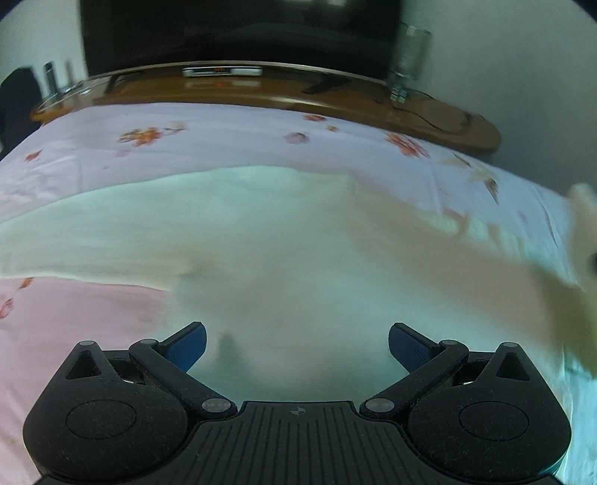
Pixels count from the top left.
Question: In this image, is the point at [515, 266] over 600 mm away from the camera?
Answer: no

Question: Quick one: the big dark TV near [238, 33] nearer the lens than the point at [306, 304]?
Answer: no

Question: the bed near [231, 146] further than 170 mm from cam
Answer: yes

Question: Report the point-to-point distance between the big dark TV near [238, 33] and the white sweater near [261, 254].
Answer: 808 mm

